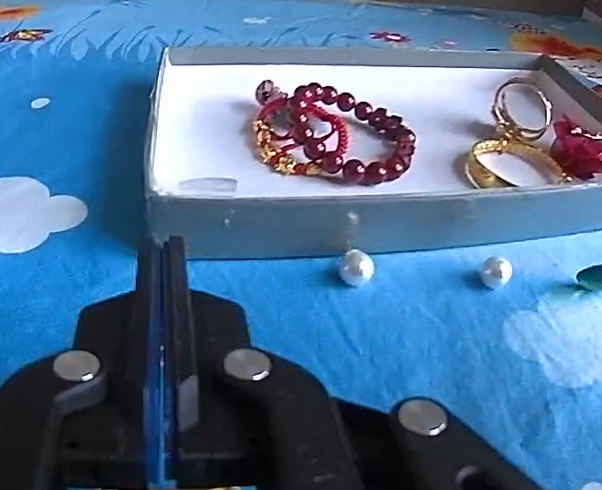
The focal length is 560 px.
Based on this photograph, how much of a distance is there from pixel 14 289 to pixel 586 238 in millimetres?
272

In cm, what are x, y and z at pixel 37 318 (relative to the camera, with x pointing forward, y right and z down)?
(19.3, -9.6, 3.1)

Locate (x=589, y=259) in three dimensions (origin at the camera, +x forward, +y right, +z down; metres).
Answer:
(0.255, 0.146, 0.015)

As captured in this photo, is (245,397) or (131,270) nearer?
(245,397)

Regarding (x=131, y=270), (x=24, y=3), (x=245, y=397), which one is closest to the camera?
(x=245, y=397)

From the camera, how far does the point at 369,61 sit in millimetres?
366

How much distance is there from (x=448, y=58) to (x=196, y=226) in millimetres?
250

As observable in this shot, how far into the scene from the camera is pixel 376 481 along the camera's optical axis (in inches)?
3.11

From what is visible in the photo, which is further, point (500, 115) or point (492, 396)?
point (500, 115)

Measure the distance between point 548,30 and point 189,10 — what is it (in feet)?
1.361

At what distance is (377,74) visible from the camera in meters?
0.368

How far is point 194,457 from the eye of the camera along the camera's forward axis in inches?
2.88

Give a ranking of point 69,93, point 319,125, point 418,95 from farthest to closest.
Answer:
point 418,95 → point 69,93 → point 319,125

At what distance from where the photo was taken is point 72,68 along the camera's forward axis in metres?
0.369

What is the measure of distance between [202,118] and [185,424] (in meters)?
0.262

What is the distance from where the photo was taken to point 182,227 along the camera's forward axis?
21.7cm

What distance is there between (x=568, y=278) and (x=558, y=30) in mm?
470

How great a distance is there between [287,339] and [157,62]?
10.89 inches

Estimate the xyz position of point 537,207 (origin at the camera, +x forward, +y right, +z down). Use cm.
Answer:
(24.8, 11.2, -1.2)

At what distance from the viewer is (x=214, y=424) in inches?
3.10

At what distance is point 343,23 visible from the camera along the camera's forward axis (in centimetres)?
50.5

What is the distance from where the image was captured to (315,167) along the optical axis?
0.283 m

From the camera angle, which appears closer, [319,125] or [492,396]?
[492,396]
